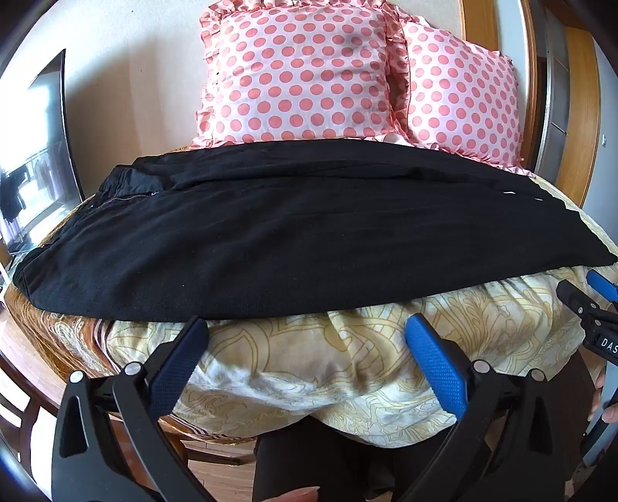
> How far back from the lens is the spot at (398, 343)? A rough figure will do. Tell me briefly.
Approximately 4 in.
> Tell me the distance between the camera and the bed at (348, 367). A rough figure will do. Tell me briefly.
Somewhere near 4 in.
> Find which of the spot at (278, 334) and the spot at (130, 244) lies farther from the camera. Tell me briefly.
The spot at (130, 244) is the more distant one.
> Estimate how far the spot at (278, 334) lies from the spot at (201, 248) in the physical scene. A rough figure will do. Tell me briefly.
Close to 3 in.
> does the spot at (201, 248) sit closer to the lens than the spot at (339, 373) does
no
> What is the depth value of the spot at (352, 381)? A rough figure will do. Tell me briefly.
It's 4 in away.
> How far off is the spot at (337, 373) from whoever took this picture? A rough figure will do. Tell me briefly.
The depth is 4 in.
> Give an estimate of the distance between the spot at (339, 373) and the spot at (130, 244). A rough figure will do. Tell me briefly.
approx 7 in
